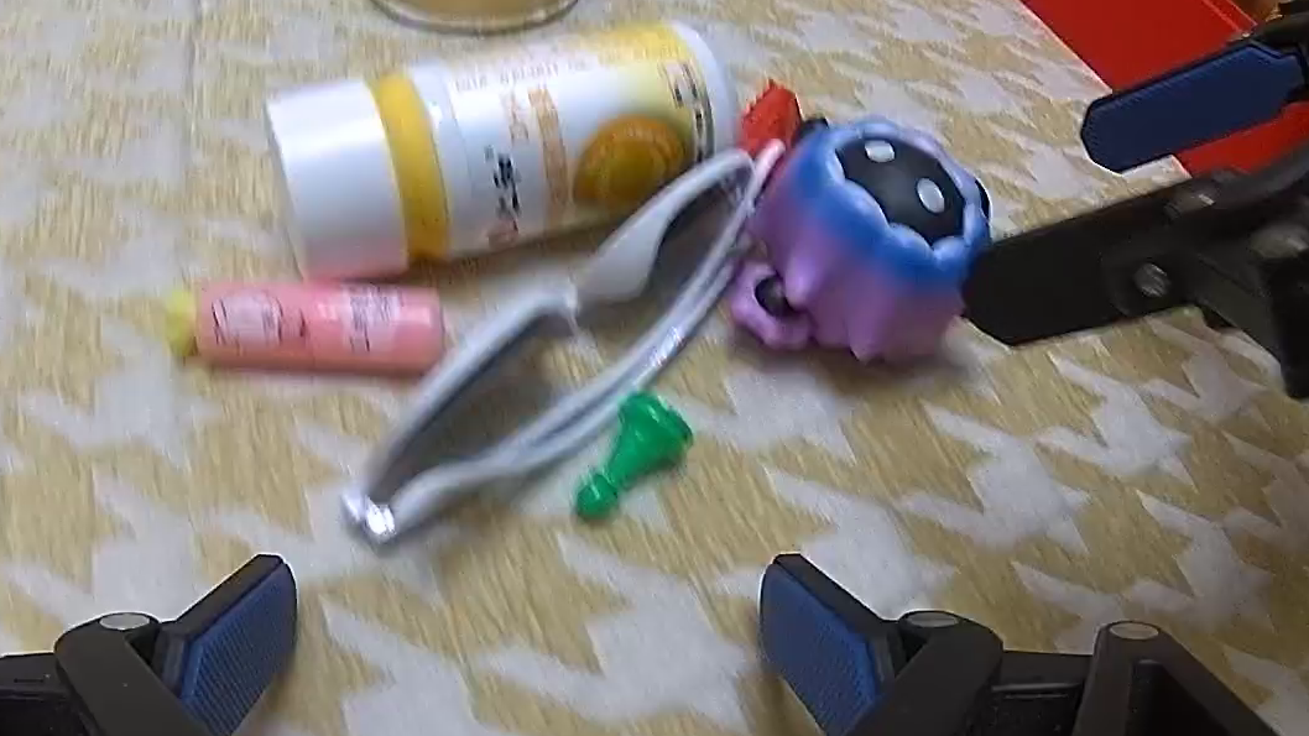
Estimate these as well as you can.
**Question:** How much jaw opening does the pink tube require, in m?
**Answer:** 0.018 metres

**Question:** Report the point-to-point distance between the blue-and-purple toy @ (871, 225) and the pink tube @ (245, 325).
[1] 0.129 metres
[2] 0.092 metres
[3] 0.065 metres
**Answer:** 1

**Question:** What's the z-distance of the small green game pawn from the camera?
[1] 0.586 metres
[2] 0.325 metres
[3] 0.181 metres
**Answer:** 3

